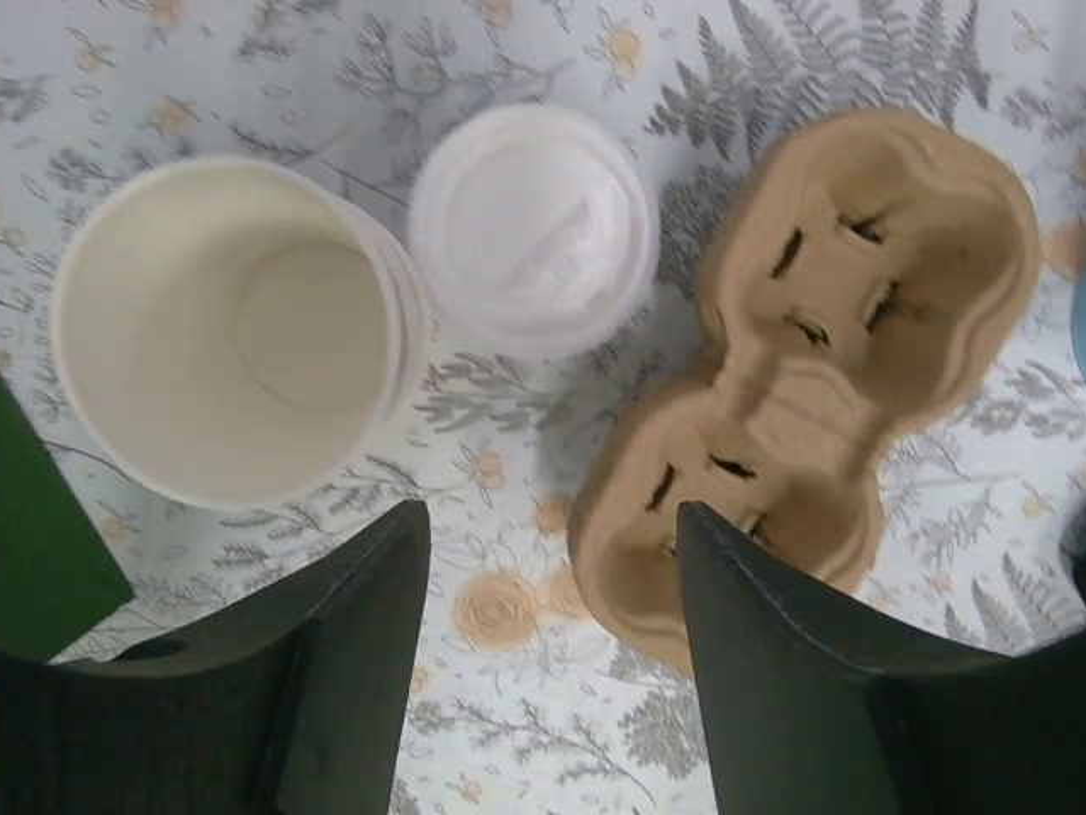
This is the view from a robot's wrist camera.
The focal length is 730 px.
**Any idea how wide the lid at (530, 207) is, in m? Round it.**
0.09 meters

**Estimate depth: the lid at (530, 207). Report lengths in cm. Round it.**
28 centimeters

